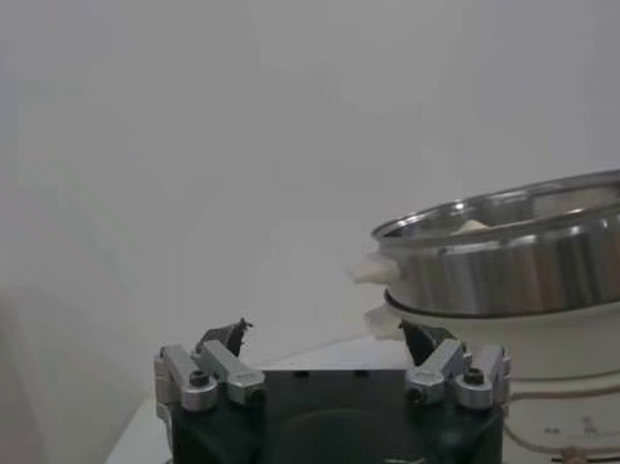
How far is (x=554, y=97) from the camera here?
0.768 metres

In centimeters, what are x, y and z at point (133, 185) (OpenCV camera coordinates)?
(-29.0, -7.5, 67.3)

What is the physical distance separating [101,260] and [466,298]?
0.581 m

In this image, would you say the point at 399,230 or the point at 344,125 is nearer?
the point at 399,230

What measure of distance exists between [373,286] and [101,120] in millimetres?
537

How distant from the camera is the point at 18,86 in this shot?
0.629 metres

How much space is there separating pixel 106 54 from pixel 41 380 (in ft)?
1.795

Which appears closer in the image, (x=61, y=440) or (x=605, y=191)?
(x=605, y=191)

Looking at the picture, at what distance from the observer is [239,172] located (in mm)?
698

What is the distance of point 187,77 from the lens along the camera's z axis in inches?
26.31

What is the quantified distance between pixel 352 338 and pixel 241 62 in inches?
20.32

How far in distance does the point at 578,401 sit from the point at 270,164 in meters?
0.533

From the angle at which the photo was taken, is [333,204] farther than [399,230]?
Yes

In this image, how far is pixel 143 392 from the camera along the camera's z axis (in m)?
0.715

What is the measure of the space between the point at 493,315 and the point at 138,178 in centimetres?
56.9

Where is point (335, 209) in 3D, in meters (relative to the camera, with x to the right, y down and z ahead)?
(0.044, -0.039, 0.731)

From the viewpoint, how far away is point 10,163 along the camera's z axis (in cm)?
64.0

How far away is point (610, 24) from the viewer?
2.524 feet

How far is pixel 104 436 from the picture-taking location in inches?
28.06

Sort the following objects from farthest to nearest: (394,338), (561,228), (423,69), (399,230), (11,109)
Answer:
(423,69) > (11,109) > (399,230) > (394,338) > (561,228)

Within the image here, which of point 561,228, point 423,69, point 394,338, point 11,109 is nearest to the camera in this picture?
point 561,228

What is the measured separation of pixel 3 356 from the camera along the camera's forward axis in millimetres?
671

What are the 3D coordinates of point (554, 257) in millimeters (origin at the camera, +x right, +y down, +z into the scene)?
(179, 19, 304)
